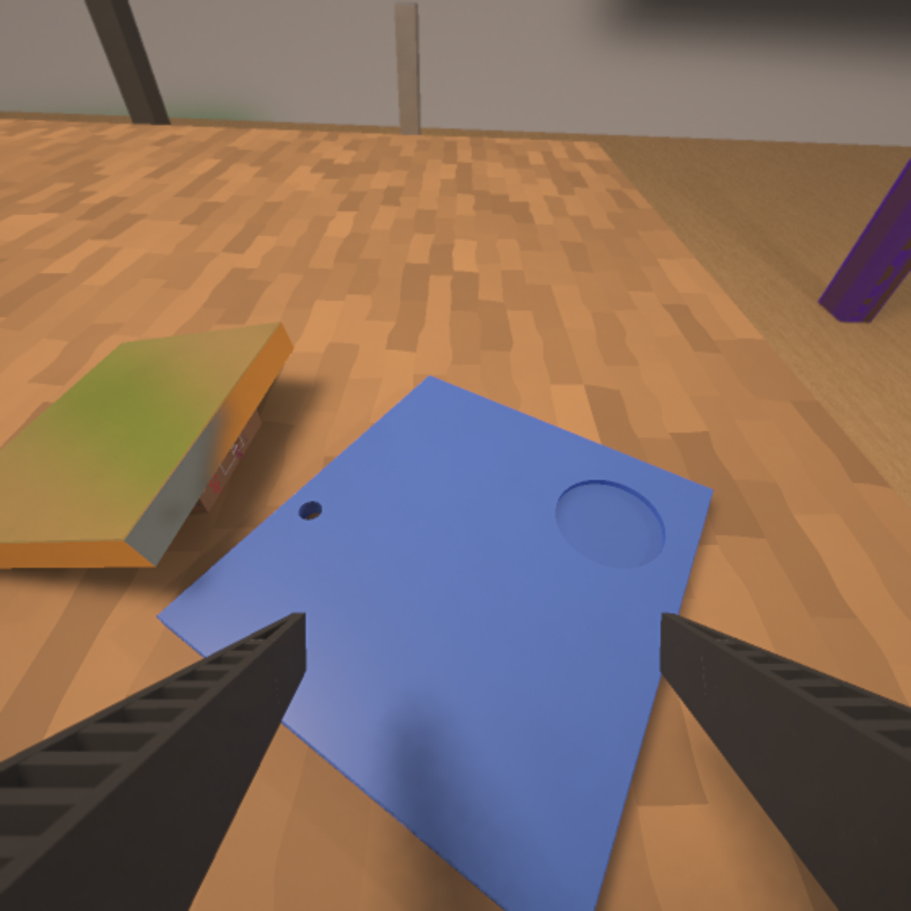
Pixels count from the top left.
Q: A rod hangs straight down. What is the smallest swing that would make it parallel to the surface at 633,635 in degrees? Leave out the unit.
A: 90
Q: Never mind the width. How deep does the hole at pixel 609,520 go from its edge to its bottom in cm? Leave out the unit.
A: 0.3
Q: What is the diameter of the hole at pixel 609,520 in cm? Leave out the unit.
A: 4.7
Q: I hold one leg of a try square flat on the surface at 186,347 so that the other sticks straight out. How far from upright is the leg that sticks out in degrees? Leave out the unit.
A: 12
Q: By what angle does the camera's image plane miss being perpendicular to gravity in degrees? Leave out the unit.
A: 44
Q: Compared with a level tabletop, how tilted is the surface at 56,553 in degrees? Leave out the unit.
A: 90
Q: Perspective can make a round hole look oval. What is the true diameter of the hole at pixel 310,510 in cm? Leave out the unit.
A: 1.0
